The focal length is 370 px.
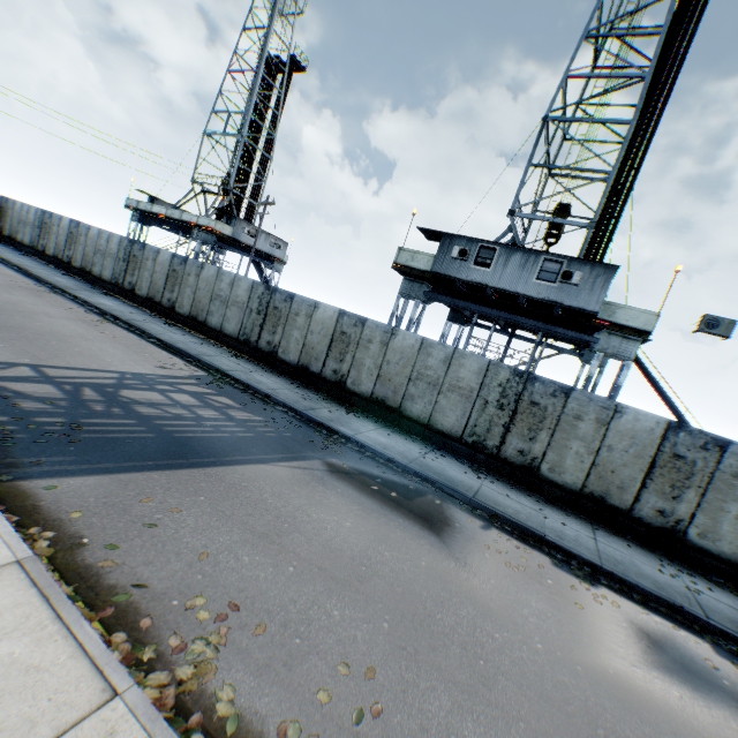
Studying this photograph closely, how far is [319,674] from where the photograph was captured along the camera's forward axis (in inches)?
151

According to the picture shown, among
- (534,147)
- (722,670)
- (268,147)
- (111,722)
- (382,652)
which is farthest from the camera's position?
(268,147)

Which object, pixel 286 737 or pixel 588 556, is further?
pixel 588 556

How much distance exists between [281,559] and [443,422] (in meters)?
8.35

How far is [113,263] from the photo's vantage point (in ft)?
71.8

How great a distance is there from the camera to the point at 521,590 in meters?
6.45

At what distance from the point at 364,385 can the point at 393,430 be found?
2.15 meters

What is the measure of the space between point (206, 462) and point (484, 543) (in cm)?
585

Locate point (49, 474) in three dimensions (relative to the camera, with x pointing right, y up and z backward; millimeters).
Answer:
(-4688, -1546, -5406)

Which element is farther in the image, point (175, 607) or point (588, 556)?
point (588, 556)

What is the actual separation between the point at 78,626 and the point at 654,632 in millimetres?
8641

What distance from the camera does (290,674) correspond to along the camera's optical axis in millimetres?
3732

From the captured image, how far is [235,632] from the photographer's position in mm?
3975

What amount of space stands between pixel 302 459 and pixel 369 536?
2819 mm

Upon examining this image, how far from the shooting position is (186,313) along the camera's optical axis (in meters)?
18.8

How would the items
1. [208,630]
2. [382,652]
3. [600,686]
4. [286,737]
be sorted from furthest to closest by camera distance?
[600,686] → [382,652] → [208,630] → [286,737]

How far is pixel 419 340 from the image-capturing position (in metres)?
13.1

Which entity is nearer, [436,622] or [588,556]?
[436,622]

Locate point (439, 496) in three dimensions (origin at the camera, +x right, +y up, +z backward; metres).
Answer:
(1.78, -3.19, -9.24)

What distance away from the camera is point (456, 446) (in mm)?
12383

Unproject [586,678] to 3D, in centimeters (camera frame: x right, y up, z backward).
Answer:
(293, -417, -497)

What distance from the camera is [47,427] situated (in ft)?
21.6

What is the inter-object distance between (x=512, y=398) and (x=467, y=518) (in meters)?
4.60
